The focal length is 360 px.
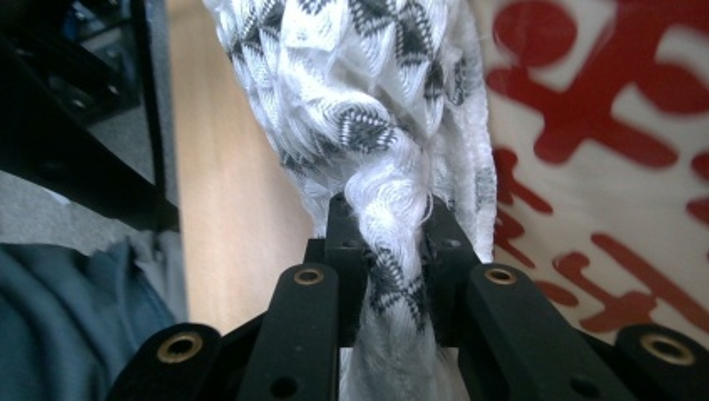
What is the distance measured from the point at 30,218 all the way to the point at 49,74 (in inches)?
17.88

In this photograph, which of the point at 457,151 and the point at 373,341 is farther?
the point at 457,151

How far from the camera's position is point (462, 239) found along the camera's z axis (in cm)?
8.2

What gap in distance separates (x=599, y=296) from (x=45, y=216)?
1.432m

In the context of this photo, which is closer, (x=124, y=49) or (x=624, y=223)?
(x=624, y=223)

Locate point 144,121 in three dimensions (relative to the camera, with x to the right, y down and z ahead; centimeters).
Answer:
(-65.2, -25.4, 113.3)

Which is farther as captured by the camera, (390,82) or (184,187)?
(184,187)

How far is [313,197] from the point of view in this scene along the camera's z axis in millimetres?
112

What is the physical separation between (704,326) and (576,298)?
4.2 centimetres

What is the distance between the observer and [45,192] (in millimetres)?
1146

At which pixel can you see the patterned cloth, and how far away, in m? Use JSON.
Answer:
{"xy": [368, 109], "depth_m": 0.081}

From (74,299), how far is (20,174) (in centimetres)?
13.2

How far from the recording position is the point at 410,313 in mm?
78

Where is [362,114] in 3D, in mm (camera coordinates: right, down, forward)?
(2, -19, 81)

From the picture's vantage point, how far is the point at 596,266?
0.488 ft

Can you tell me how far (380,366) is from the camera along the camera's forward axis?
81mm

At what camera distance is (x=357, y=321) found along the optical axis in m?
0.080

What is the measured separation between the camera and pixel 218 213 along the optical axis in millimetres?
203
